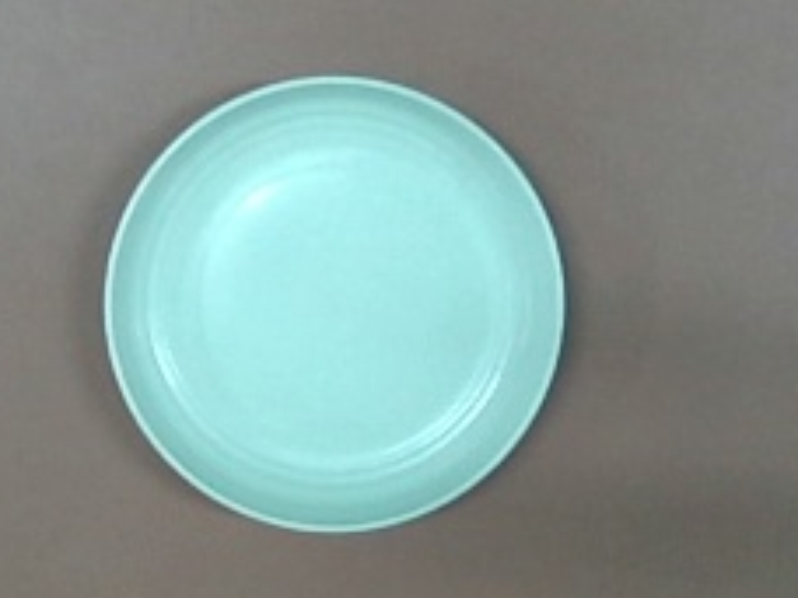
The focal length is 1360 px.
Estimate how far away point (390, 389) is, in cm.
61.4
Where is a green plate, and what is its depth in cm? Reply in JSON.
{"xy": [334, 281], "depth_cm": 61.0}
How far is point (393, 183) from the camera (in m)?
0.605
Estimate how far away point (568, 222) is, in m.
0.613
